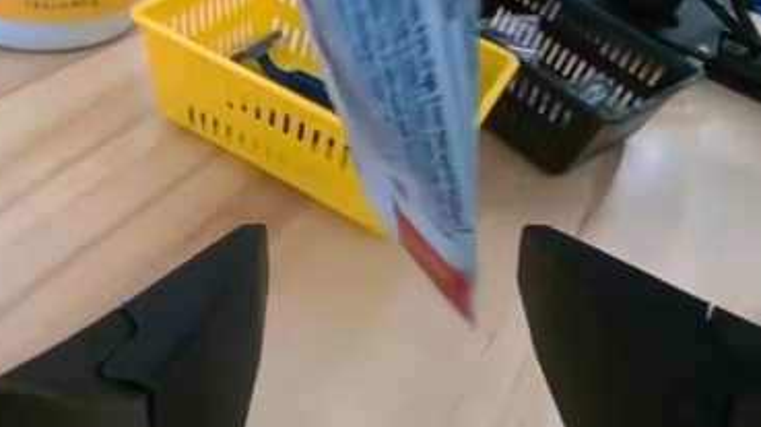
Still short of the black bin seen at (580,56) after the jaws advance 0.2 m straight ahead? yes
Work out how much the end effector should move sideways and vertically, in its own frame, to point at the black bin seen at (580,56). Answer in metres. right 0.142, down 0.036
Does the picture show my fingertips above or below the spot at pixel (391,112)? below
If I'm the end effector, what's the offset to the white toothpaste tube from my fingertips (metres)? left 0.004, up 0.040, back 0.015
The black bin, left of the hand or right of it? right
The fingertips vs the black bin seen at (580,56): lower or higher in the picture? lower
